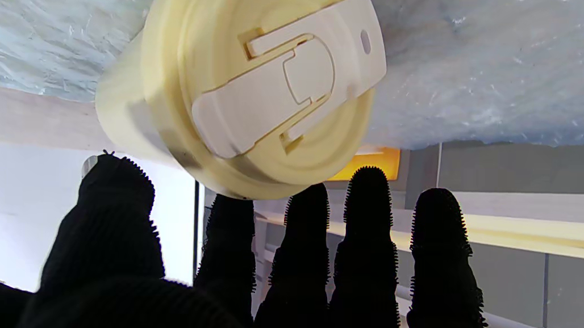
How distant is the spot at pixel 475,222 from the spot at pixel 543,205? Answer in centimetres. 8.0 cm
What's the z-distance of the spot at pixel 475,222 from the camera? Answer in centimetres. 42.5 cm
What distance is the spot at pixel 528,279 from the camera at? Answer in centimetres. 36.3 cm
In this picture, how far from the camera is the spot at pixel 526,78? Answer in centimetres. 22.4 cm
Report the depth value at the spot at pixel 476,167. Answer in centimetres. 44.2 cm
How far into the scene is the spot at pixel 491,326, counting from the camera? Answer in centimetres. 38.2 cm
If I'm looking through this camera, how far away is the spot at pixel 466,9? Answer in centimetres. 14.5 cm
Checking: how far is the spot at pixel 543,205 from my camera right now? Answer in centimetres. 36.9 cm
